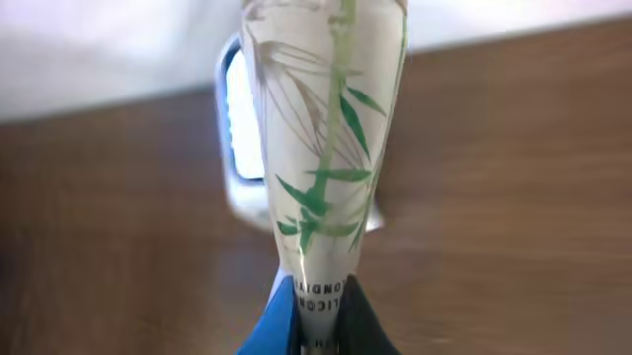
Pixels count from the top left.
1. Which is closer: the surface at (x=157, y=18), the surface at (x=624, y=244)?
the surface at (x=624, y=244)
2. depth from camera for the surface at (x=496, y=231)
186 millimeters
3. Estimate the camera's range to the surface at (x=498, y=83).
207 millimeters
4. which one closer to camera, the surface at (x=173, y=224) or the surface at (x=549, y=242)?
the surface at (x=549, y=242)
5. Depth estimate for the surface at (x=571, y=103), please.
187 millimeters
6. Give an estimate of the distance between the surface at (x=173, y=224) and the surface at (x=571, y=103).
310 millimeters
